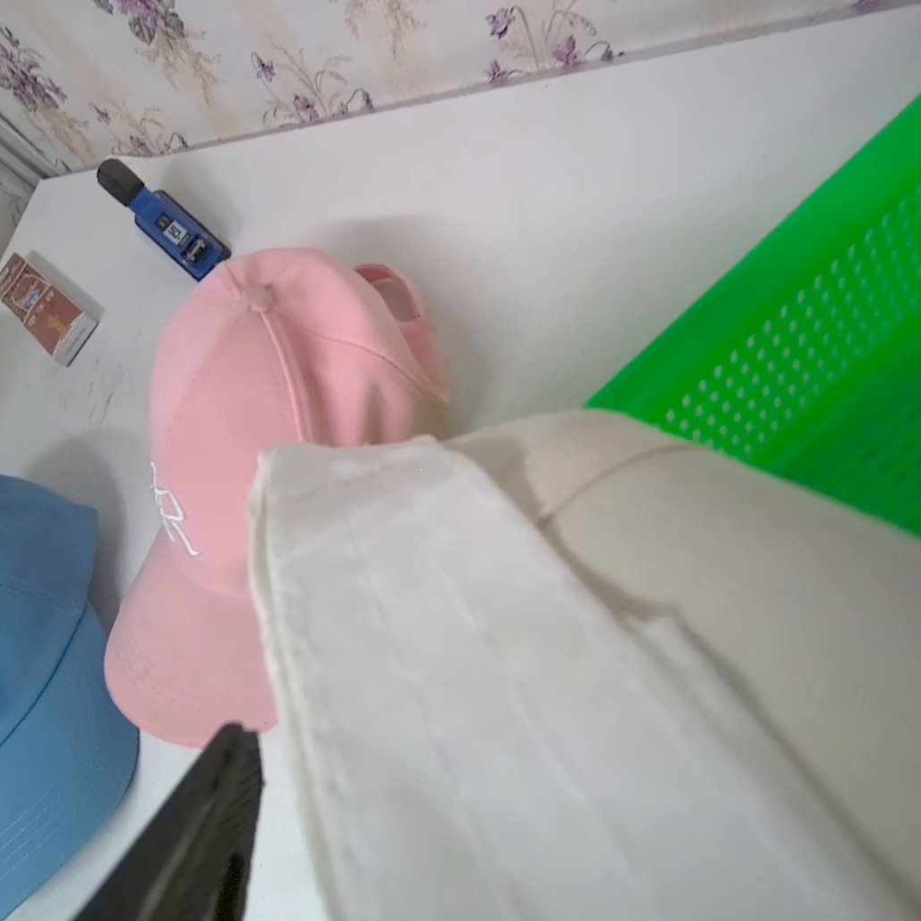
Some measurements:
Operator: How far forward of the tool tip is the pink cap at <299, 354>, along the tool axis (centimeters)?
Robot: 21.7 cm
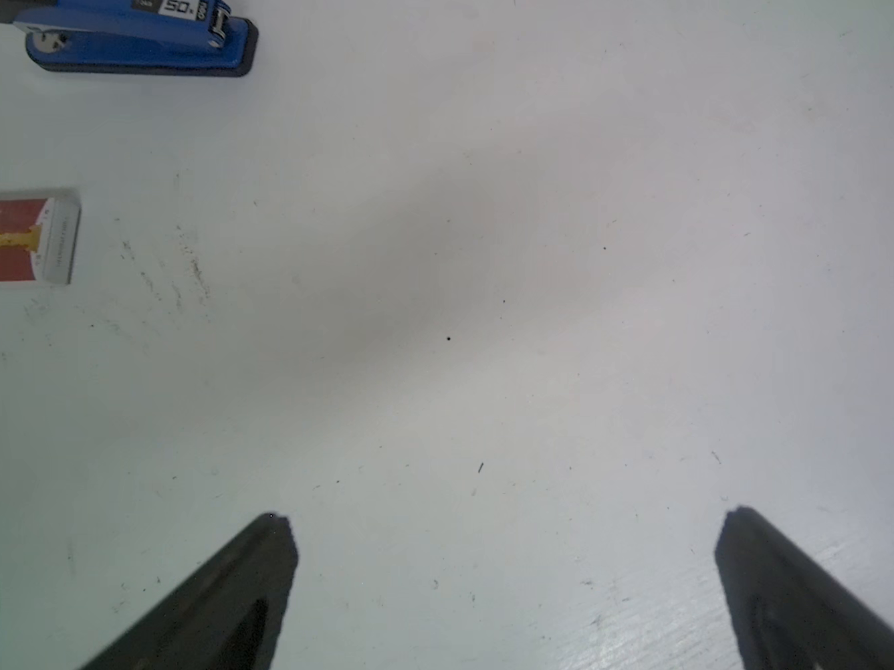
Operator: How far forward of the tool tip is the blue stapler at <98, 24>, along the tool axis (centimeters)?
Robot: 23.6 cm
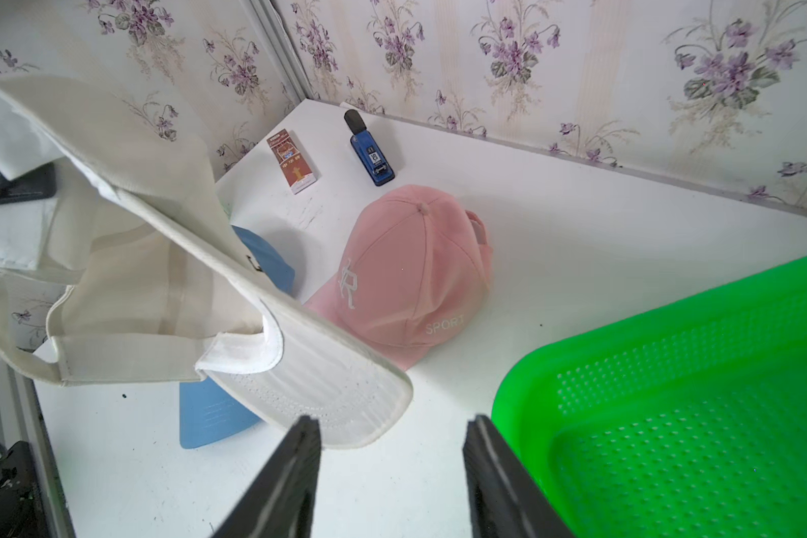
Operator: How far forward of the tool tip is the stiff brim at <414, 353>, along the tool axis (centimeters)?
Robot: 22.4 cm
